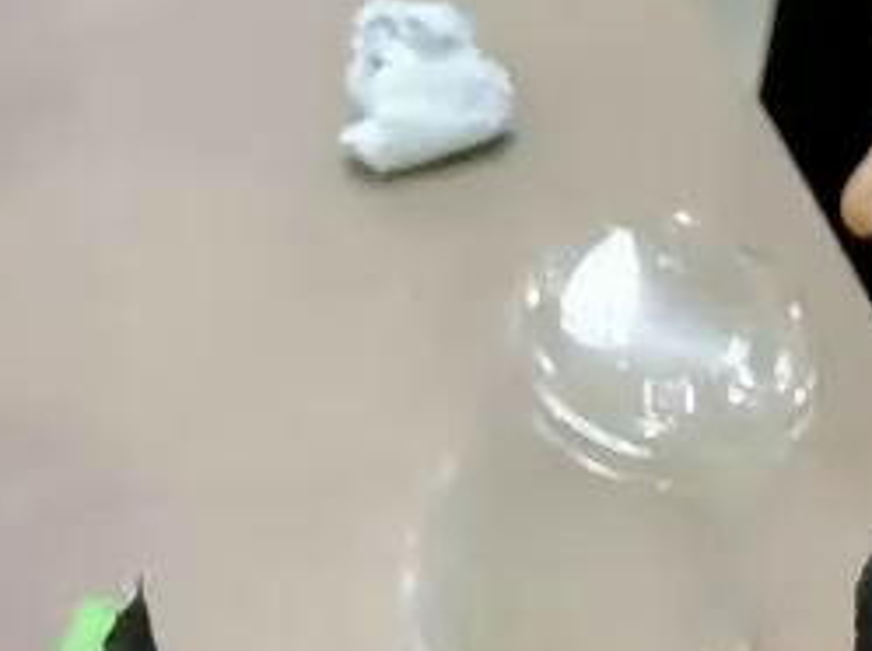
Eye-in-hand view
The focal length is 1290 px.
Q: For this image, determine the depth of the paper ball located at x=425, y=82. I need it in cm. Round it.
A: 37 cm
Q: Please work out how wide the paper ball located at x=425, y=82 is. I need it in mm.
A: 49 mm
